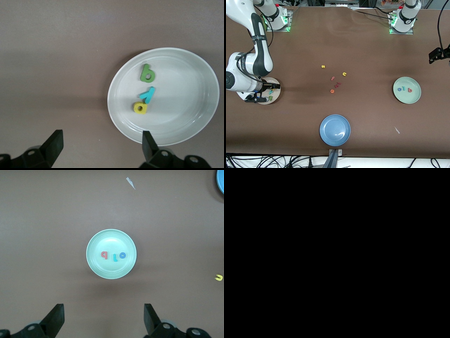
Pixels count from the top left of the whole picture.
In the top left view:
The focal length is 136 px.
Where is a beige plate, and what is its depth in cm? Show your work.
Pixel: (196, 126)
Endpoints: (109, 88), (217, 104)
Apparent size = √((217 - 109)² + (104 - 88)²) = 109 px
Real size ≈ 19.6 cm
Depth = focal length × real size / apparent size = 136 × 19.6 / 109 = 24.5 cm
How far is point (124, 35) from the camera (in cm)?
23.7
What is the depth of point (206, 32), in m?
0.23
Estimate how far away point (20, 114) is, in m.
0.31
